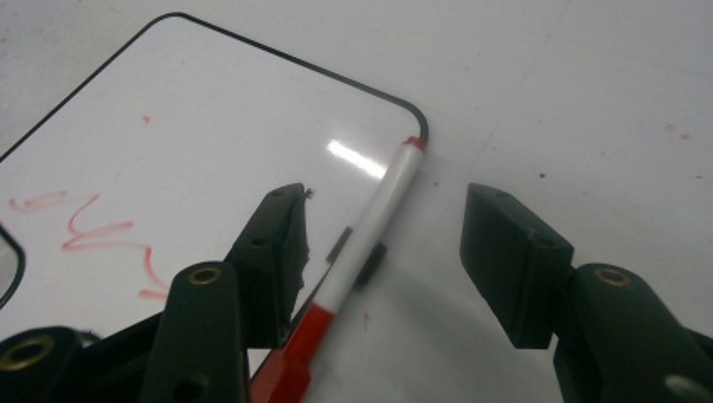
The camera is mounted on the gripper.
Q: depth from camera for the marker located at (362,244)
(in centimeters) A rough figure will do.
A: 14 centimeters from the camera.
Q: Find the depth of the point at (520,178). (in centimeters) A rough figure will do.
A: Roughly 15 centimeters.
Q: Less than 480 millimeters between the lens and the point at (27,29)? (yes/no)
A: yes
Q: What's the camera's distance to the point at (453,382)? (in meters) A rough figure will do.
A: About 0.12 meters.
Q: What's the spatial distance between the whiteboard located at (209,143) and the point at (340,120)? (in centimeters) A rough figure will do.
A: My estimate is 7 centimeters.
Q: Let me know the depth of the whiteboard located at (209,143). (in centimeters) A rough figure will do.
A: About 18 centimeters.
